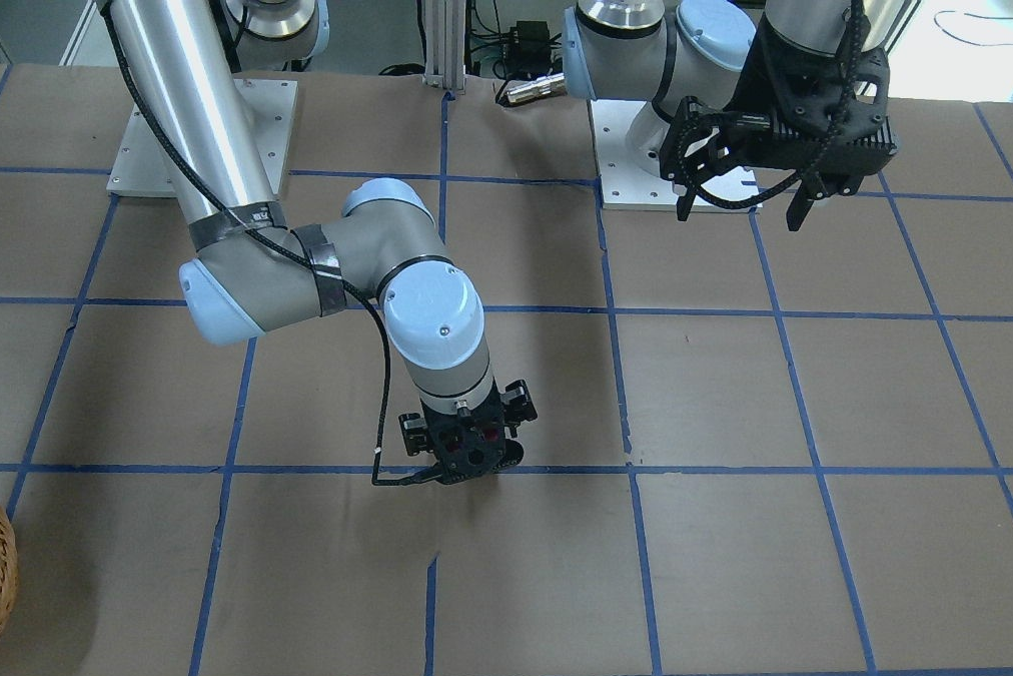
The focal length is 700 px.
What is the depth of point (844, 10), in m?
0.40
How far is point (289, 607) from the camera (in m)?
0.77
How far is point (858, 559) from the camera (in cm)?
82.6
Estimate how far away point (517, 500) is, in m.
0.83
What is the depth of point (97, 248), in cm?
99.3
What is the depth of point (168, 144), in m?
0.55
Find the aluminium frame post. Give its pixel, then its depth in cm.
(445, 20), 109.0 cm
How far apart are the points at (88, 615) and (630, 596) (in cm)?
59.3
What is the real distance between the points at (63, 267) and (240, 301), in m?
0.57
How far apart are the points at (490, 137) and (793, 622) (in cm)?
82.8
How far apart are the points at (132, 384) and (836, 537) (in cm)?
89.4
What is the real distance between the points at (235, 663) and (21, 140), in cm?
88.6
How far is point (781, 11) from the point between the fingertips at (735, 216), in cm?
18.9
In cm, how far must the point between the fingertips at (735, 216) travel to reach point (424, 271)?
26.4
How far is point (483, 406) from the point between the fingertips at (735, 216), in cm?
27.9
